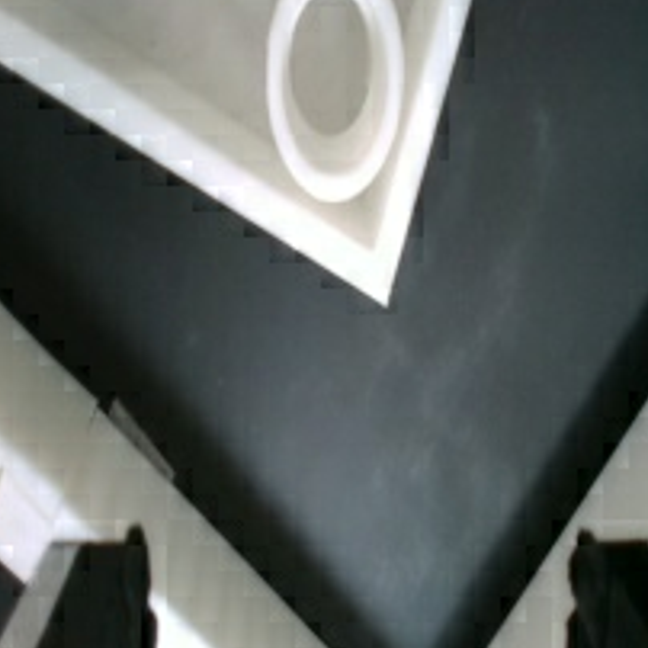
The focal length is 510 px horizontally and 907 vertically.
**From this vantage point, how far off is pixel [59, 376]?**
About 15.5 centimeters.

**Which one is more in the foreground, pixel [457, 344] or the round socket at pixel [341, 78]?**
The round socket at pixel [341, 78].

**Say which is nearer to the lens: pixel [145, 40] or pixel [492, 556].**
Pixel [145, 40].

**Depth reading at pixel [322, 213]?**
About 12.6 centimeters.

